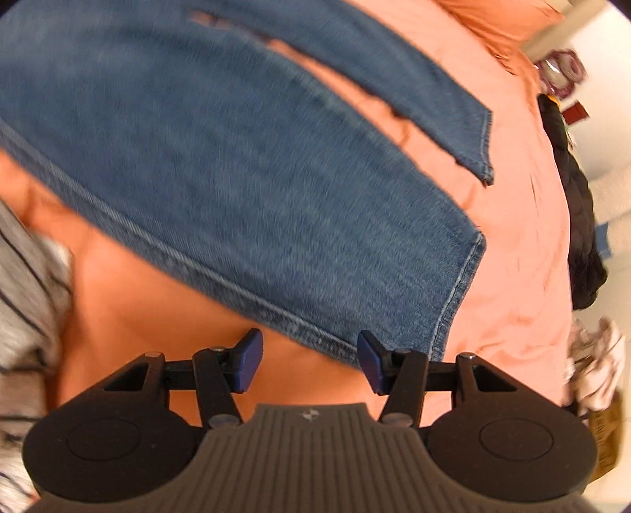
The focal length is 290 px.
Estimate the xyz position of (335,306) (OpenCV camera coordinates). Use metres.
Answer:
(0.014, 0.027, 0.201)

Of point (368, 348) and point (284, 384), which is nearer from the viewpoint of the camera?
point (368, 348)

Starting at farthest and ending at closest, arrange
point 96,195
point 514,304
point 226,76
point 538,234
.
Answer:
1. point 538,234
2. point 514,304
3. point 226,76
4. point 96,195

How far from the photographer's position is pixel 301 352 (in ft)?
0.617

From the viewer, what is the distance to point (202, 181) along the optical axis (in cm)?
18.1

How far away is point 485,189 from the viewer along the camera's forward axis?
31.9cm

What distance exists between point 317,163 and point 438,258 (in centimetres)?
13.5

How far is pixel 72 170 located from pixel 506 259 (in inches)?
17.51

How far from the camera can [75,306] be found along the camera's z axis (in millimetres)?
135

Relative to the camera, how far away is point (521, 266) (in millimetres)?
322

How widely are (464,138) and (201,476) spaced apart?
1.351 feet

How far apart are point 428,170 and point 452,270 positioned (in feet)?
0.360

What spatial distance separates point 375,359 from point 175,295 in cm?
12.5

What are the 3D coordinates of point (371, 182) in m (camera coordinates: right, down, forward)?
(0.047, -0.071, 0.236)

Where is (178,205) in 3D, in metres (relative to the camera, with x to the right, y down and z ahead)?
(-0.088, -0.040, 0.171)

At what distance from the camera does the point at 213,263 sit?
17.2cm

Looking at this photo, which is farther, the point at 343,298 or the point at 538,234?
the point at 538,234

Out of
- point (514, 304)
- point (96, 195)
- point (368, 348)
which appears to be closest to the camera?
point (368, 348)

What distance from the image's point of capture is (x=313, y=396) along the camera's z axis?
18.7 cm

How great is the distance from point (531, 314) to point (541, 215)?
7.60 inches

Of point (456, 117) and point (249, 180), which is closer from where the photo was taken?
point (249, 180)

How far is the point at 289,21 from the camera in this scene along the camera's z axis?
0.244 m

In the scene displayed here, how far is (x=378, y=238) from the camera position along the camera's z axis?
0.748ft
